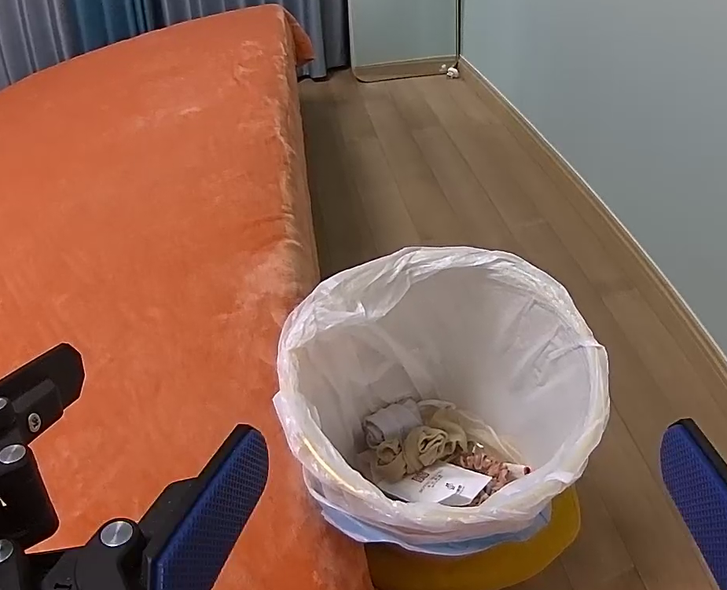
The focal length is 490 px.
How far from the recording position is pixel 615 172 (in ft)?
3.66

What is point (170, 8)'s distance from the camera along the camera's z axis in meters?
1.69

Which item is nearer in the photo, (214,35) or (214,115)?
(214,115)

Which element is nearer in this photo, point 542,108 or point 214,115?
point 214,115

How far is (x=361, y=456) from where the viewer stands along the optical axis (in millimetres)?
525

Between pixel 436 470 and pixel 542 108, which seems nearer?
pixel 436 470

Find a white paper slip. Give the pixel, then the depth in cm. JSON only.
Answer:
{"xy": [452, 486], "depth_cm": 47.0}

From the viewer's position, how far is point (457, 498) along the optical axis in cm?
45.5

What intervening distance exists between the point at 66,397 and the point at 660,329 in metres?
1.15

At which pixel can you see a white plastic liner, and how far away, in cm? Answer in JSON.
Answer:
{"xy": [447, 316], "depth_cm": 47.9}

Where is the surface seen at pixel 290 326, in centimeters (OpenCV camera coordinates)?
(-5.9, 2.5, 39.0)

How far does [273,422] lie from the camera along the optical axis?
1.252 ft

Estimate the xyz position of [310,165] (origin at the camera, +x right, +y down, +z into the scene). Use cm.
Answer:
(-18.3, -41.7, 155.0)

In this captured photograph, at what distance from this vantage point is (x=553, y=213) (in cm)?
129.5

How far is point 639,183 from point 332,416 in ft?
3.21

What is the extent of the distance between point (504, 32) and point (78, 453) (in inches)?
69.81

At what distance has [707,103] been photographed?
0.73 meters

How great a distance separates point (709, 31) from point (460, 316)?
78.6 cm

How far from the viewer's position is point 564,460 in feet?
0.99
